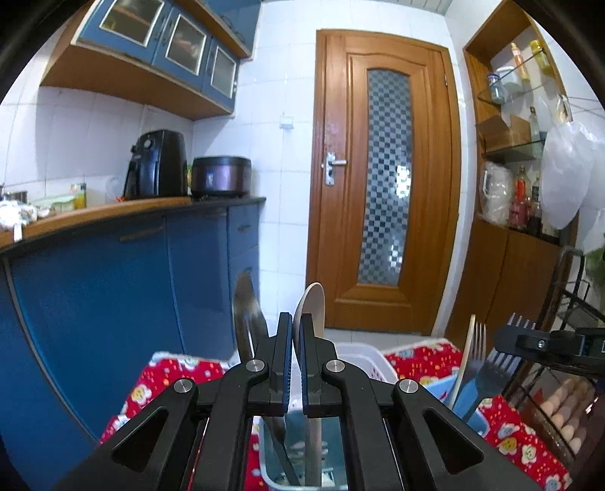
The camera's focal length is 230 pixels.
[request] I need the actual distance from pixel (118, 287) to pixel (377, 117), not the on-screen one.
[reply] 135.5 centimetres
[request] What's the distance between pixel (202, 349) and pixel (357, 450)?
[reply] 92.9 centimetres
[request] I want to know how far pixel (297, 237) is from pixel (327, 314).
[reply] 50.5 centimetres
